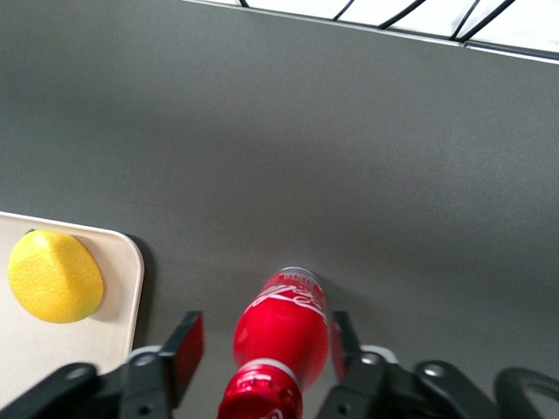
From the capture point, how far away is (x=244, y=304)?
291mm

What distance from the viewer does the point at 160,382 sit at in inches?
3.71

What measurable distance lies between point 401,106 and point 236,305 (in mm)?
223

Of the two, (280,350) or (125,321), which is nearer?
(280,350)

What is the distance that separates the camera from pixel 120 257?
11.78 inches

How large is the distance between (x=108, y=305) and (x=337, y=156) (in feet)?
0.795

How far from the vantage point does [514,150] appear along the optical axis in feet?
0.915

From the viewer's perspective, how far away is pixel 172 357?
11.3 cm

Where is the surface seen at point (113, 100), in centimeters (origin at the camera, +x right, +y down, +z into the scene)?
(-15.6, -10.0, 30.6)

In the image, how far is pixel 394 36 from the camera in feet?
0.948

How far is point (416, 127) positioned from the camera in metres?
0.285

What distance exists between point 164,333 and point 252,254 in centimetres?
10.5

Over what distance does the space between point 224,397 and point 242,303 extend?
7.16 inches

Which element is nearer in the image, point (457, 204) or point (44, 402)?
point (44, 402)

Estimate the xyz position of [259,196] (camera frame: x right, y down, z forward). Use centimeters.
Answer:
(-2.1, -1.1, 29.3)

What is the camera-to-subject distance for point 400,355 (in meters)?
0.279
